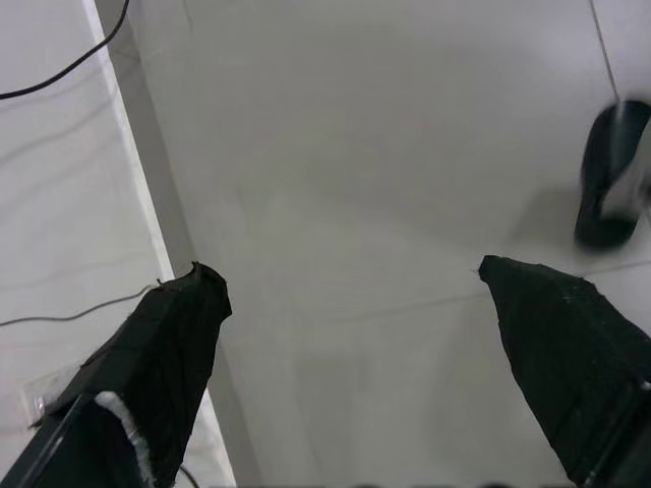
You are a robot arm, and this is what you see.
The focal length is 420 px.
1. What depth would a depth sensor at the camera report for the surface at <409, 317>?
66.4 cm
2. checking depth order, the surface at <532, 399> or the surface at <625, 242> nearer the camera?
the surface at <532, 399>
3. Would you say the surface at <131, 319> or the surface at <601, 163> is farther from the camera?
the surface at <601, 163>
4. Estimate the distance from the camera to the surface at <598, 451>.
6.6 cm
